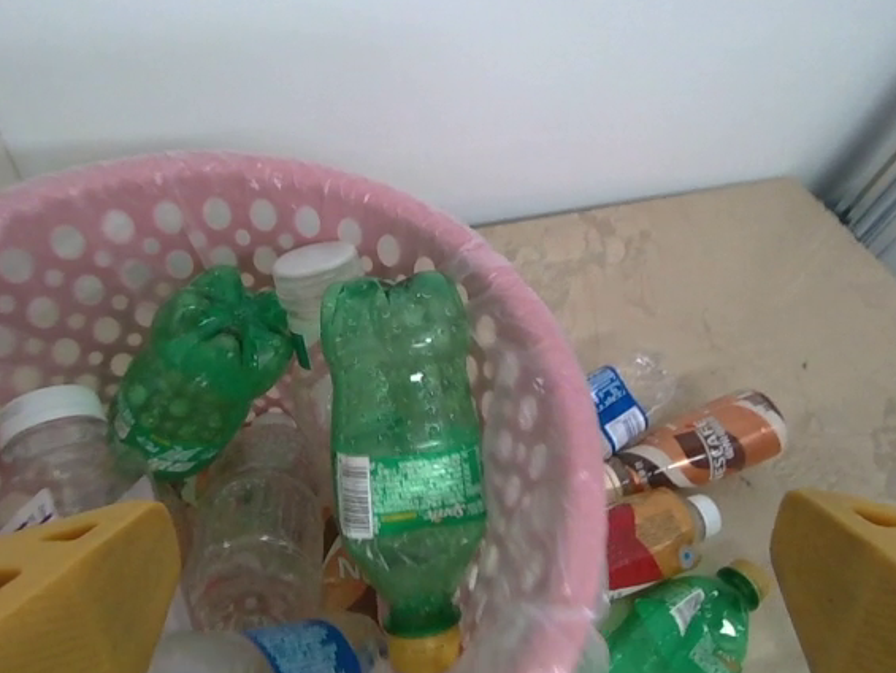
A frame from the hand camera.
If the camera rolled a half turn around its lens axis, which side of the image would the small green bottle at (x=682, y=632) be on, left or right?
left
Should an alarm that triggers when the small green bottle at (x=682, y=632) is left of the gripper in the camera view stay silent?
yes
